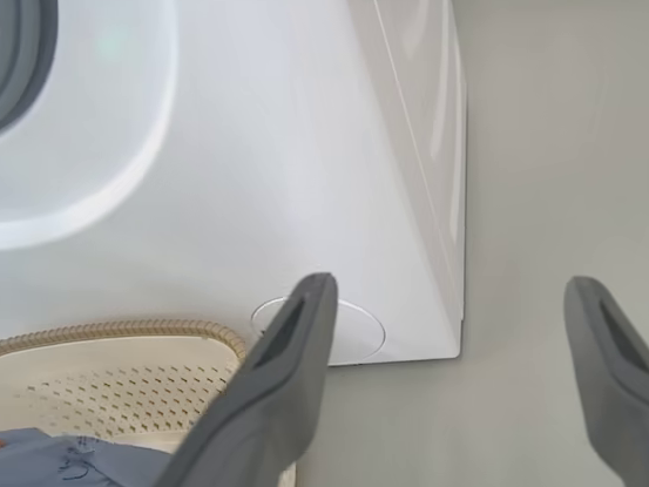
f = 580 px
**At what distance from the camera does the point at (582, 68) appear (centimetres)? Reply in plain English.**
From the viewpoint of this photo, the point at (582, 68) is 67.4 centimetres away.

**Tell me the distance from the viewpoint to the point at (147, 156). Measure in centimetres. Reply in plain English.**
The estimated depth of the point at (147, 156) from the camera is 34.4 centimetres.

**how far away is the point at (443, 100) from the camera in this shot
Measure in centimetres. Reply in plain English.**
The point at (443, 100) lies at roughly 46.1 centimetres from the camera.

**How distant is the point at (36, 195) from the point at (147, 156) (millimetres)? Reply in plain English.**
Measured point to point, the point at (147, 156) and the point at (36, 195) are 108 millimetres apart.

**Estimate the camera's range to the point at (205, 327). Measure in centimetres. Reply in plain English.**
The range from the camera to the point at (205, 327) is 42.4 centimetres.

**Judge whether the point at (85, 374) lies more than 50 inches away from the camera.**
no

